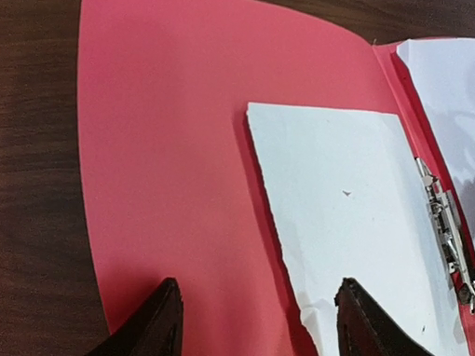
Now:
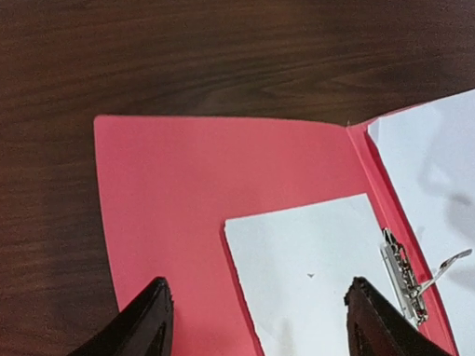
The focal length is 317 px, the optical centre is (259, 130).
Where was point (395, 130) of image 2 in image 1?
[424, 57]
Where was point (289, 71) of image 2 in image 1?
out of view
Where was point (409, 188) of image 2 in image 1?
[438, 118]
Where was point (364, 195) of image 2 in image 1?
[395, 116]
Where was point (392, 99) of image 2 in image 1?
[416, 31]
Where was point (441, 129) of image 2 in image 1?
[465, 69]
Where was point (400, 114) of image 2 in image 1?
[427, 42]
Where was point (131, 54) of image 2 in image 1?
out of view
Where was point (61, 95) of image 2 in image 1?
out of view
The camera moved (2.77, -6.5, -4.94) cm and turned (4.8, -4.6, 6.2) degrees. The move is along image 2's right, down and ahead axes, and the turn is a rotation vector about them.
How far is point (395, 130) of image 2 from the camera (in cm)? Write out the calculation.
Same point in image 1: (424, 57)
Lens distortion: too large to triangulate
Depth by eye ≈ 30.6 cm
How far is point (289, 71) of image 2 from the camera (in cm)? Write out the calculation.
Same point in image 1: out of view, so can't triangulate
Depth by eye ≈ 34.4 cm
